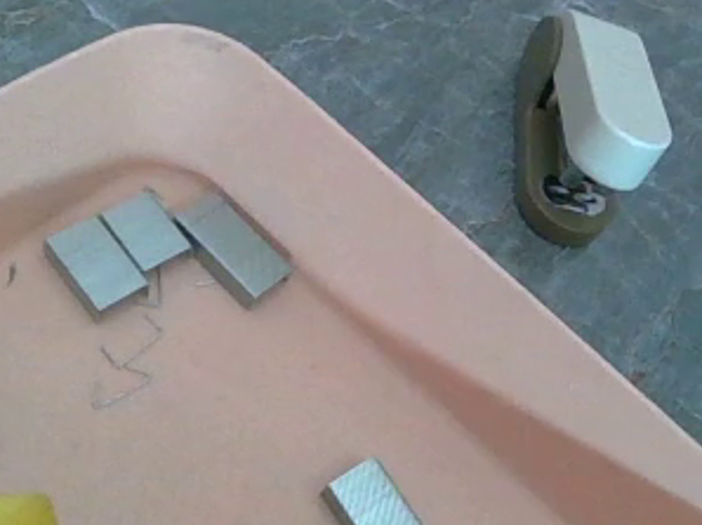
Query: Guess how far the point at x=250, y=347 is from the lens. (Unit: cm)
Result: 20.6
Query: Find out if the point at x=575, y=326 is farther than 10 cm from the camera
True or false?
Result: True
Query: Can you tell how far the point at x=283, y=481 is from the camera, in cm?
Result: 19.4
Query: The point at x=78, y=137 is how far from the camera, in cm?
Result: 19.5
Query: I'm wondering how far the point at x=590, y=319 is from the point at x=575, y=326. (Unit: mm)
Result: 5
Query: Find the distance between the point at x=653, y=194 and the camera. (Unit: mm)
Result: 267
